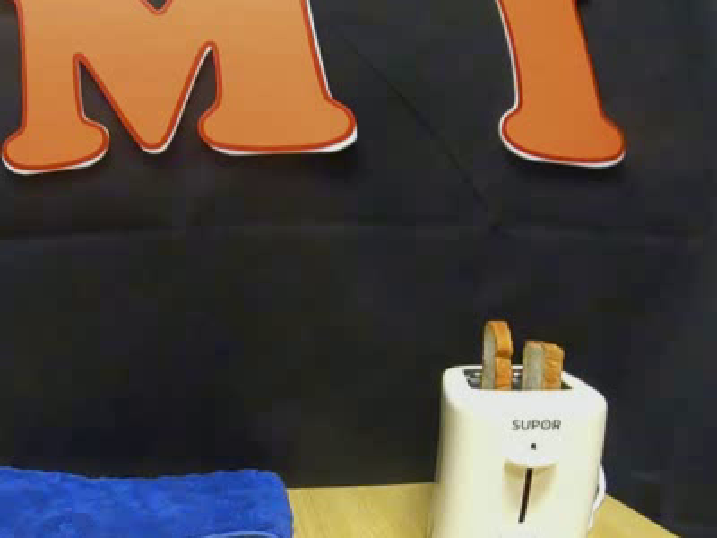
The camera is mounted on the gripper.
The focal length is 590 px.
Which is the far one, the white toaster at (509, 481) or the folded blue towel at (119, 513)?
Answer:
The folded blue towel.
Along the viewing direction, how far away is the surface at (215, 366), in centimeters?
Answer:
About 56.7 cm.
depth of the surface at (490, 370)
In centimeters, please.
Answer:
About 48.3 cm.
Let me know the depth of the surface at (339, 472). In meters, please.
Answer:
About 0.597 m.
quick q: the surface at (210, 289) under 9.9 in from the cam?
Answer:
No.
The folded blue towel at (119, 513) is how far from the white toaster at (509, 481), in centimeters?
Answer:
About 36.0 cm.
